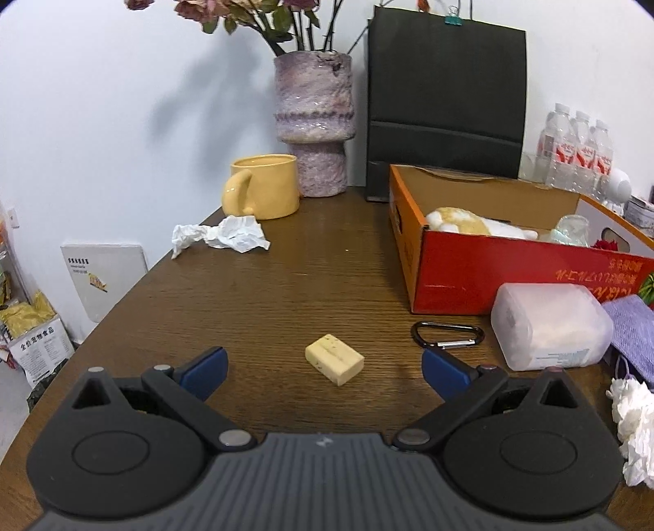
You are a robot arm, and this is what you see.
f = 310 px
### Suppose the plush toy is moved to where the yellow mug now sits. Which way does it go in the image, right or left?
left

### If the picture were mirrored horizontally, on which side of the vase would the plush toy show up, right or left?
left

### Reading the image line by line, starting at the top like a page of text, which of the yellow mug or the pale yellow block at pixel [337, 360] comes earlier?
the yellow mug

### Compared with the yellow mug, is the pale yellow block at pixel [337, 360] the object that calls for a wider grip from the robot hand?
no

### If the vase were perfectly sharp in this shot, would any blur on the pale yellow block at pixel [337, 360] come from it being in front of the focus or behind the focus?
in front of the focus

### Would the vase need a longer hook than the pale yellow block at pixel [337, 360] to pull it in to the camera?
yes

